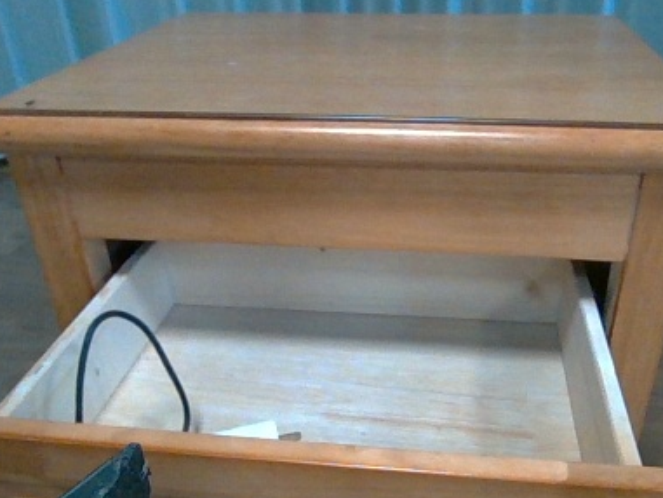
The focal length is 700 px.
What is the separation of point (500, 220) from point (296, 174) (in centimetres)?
13.2

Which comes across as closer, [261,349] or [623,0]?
[261,349]

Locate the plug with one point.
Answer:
[246, 430]

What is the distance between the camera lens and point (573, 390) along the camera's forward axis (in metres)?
0.47

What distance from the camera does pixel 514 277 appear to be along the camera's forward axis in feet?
1.80

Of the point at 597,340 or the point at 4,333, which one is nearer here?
the point at 597,340

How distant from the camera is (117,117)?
1.477ft

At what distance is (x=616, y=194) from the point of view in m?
0.41

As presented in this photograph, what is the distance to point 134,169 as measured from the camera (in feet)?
1.52

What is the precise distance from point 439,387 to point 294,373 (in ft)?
0.36

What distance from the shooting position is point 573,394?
0.47 metres

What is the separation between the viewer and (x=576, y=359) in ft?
1.53

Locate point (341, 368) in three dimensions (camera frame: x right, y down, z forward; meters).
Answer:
(0.008, 0.092, 0.528)

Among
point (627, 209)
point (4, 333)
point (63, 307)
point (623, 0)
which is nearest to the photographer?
point (627, 209)

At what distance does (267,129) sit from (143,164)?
0.300ft

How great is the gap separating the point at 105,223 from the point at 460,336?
0.926 feet

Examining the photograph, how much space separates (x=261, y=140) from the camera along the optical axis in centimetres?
42.8

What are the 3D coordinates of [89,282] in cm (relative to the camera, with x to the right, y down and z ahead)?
(-17.8, 2.6, 52.0)
